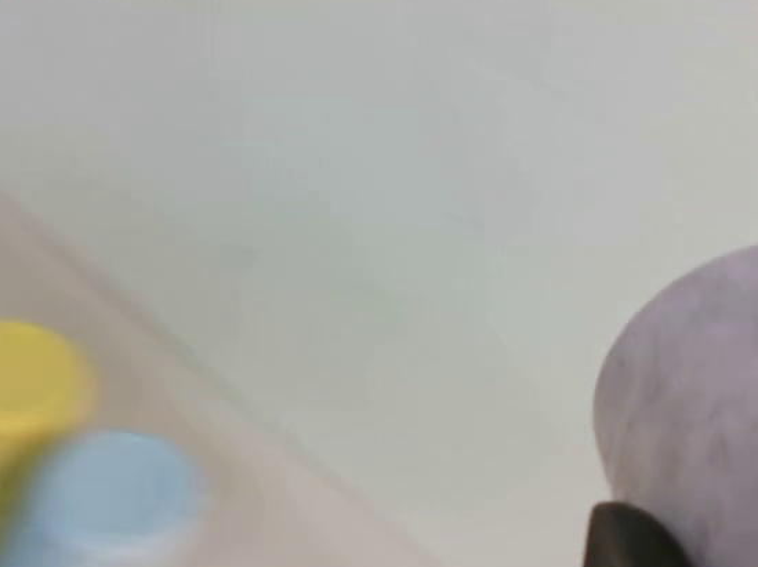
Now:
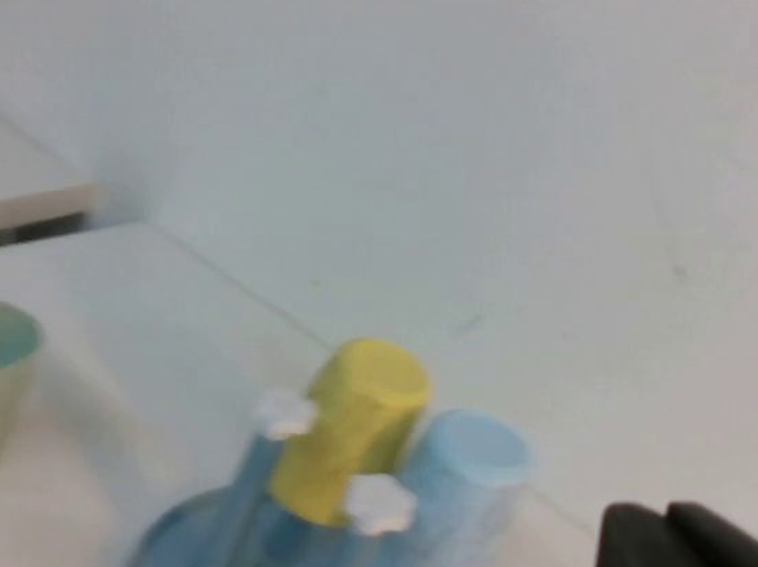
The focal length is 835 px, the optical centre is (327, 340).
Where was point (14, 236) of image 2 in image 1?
out of view
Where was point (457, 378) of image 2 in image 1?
[195, 322]
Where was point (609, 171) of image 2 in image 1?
[362, 91]
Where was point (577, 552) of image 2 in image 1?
[302, 543]
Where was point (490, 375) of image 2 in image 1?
[230, 324]
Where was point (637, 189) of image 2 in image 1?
[393, 119]
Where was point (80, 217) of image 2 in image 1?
out of view
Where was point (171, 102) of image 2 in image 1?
out of view
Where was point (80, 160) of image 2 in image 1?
out of view
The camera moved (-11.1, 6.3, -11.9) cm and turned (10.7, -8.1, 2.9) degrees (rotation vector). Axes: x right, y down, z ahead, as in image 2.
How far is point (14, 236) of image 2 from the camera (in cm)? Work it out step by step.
Match in image 1: out of view, so can't triangulate
Depth ≈ 84.2 cm
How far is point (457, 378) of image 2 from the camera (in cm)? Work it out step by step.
Match in image 1: (195, 322)
Lens distortion: small
With the camera's turn undone = (195, 322) rotated by (-10.7, 8.1, -2.9) degrees = (317, 482)
Disparity in x = 317 - 457 = -140 px
Pixels from centre = 317 - 327 = -10 px
Depth = (focal length × move right - pixels from centre × move ahead) / disparity = (835 × (-11.1) - (-10) × (-11.9)) / (-140) = (-9268.5 - 119) / (-140) = -9387.5 / (-140) = 67.1 cm
